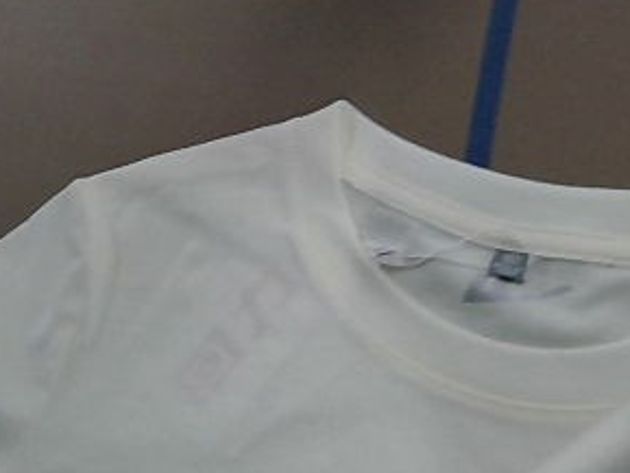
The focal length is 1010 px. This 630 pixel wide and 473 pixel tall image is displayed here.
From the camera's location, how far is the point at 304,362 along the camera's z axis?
410mm

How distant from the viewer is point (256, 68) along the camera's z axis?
44.5cm

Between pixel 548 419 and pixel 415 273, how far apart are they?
72 millimetres

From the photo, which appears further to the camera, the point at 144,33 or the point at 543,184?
the point at 144,33

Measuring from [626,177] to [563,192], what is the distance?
0.91 inches

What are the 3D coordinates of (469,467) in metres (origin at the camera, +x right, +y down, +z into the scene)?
(0.056, 0.083, 0.379)

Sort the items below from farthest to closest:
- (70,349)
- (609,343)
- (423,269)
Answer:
(70,349) > (423,269) > (609,343)

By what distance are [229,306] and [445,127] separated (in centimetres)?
11.7

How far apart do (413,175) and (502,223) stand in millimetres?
41

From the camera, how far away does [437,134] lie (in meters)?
0.408

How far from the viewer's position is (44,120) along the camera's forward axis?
484 millimetres

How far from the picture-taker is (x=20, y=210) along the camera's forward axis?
1.572 feet

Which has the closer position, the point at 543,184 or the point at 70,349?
the point at 543,184

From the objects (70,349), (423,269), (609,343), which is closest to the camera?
(609,343)

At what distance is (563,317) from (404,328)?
0.060 metres

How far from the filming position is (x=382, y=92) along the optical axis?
0.420 m

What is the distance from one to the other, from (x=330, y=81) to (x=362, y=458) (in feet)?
0.509

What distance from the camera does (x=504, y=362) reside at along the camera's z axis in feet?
1.251

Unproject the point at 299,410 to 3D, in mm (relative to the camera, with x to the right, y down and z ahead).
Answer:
(-6, 68, 407)

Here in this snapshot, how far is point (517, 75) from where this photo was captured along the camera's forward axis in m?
0.400

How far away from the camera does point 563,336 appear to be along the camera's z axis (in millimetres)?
376

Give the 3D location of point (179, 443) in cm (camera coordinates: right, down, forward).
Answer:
(-5.6, 8.5, 42.3)

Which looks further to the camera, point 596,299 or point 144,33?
point 144,33
